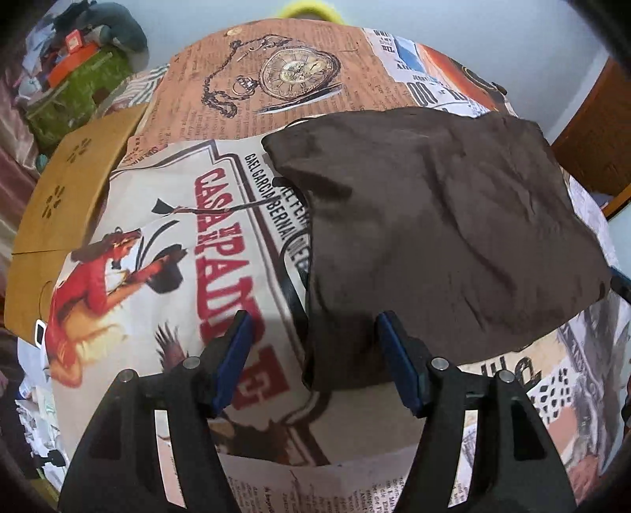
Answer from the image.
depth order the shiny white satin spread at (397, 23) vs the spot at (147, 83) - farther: no shiny white satin spread in this image
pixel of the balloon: not found
